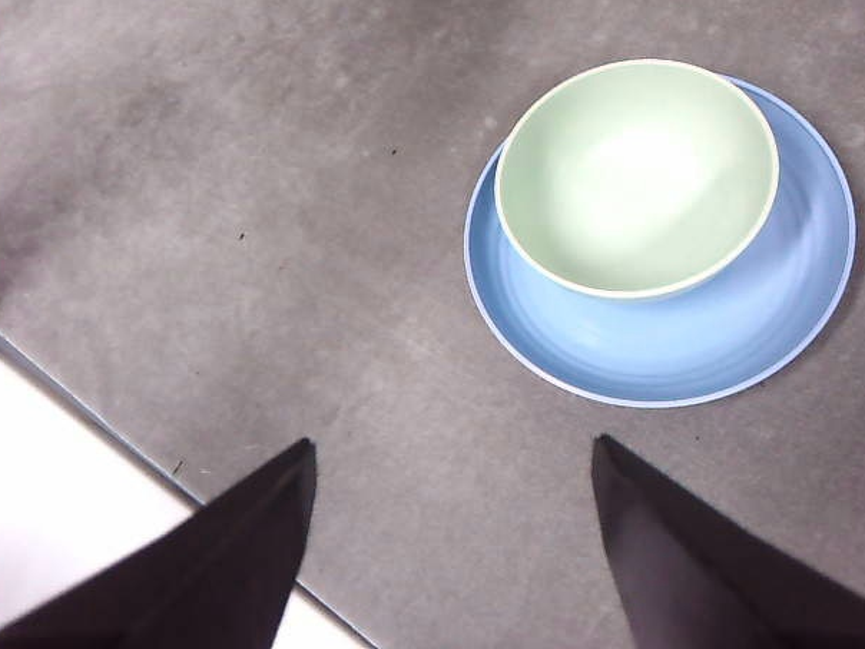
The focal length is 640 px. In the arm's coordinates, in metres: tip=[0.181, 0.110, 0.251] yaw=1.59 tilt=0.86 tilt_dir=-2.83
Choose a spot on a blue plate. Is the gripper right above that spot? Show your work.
Blue plate: pixel (660, 341)
Where the gripper would land: (594, 551)
Offset right in the picture ~ 0.046 m
Offset up in the picture ~ 0.104 m
Picture right, in the arm's axes = (cos(yaw), sin(yaw)) = (cos(1.59), sin(1.59)) = (-0.019, 1.000)
Picture up, in the arm's axes = (-sin(yaw), cos(yaw)) = (-1.000, -0.019)
Move = offset right * picture right + offset up * picture up = 0.046 * (-0.019, 1.000) + 0.104 * (-1.000, -0.019) = (-0.105, 0.044) m
Goal = tip + move = (0.181, 0.110) + (-0.105, 0.044) = (0.076, 0.154) m
Distance to move = sqrt((-0.105)**2 + 0.044**2) = 0.114 m
Lined up (within 0.02 m)? 0.114 >= 0.02, so no
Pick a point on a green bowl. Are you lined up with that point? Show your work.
Green bowl: pixel (638, 176)
Where the gripper would land: (594, 551)
Offset right in the picture ~ 0.046 m
Offset up in the picture ~ 0.208 m
Picture right, in the arm's axes = (cos(yaw), sin(yaw)) = (cos(1.59), sin(1.59)) = (-0.019, 1.000)
Picture up, in the arm's axes = (-sin(yaw), cos(yaw)) = (-1.000, -0.019)
Move = offset right * picture right + offset up * picture up = 0.046 * (-0.019, 1.000) + 0.208 * (-1.000, -0.019) = (-0.209, 0.042) m
Goal = tip + move = (0.181, 0.110) + (-0.209, 0.042) = (-0.028, 0.152) m
Distance to move = sqrt((-0.209)**2 + 0.042**2) = 0.213 m
Lined up (within 0.02 m)? 0.213 >= 0.02, so no
